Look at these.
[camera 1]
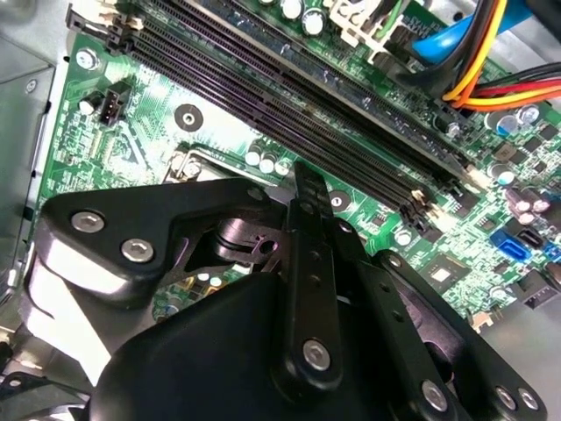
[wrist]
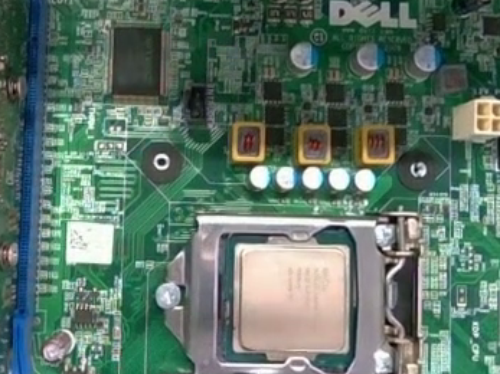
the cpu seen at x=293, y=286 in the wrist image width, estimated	3 centimeters
